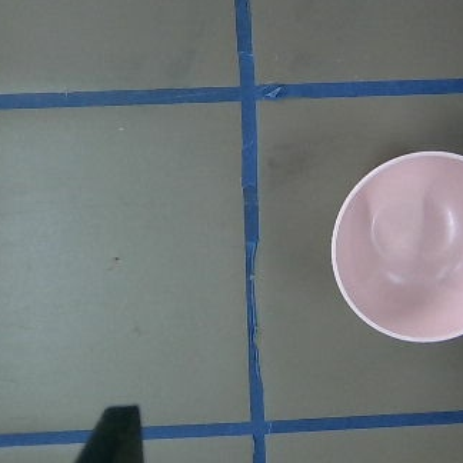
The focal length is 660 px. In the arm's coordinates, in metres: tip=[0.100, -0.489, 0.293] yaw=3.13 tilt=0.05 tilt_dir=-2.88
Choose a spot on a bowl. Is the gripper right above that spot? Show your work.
Bowl: pixel (427, 235)
Going straight down, the gripper lands at: (289, 226)
Offset right in the image ≈ 0.095 m
Offset up in the image ≈ -0.008 m
Image right, in the arm's axes = (cos(yaw), sin(yaw)) = (cos(3.13), sin(3.13)) = (-1.000, 0.012)
Image up, in the arm's axes = (-sin(yaw), cos(yaw)) = (-0.012, -1.000)
Move = offset right · image right + offset up · image up = 0.095 · (-1.000, 0.012) + (-0.008) · (-0.012, -1.000) = (-0.095, 0.009) m
Goal = tip + move = (0.100, -0.489) + (-0.095, 0.009) = (0.005, -0.480) m
Distance to move = √((-0.095)² + 0.009²) = 0.095 m
Lined up (within 0.02 m)? 0.095 ≥ 0.02, so no
